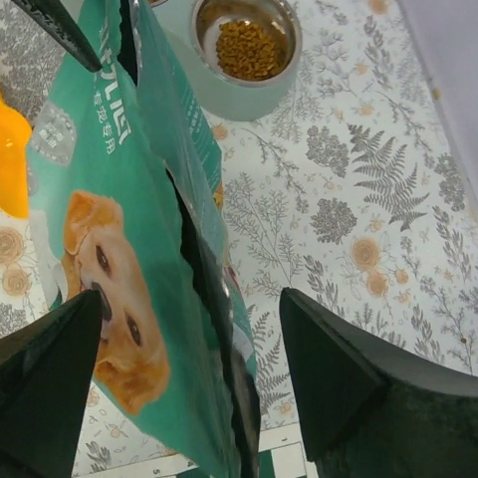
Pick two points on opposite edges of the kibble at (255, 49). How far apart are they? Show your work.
Physical size ≈ 7.5 cm
Endpoints: (218, 56), (277, 45)
Apparent size = √((277 - 218)² + (56 - 45)²) = 60 px
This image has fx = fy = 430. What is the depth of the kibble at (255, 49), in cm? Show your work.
Distance from the camera = focal length × physical size / apparent size = 430 × 7.5 / 60 = 53.8 cm
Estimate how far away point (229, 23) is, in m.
0.526
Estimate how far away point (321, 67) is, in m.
0.566
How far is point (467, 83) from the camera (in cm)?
57.1
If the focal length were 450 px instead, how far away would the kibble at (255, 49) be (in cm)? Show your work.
Distance from the camera = focal length × physical size / apparent size = 450 × 7.5 / 60 = 56.2 cm
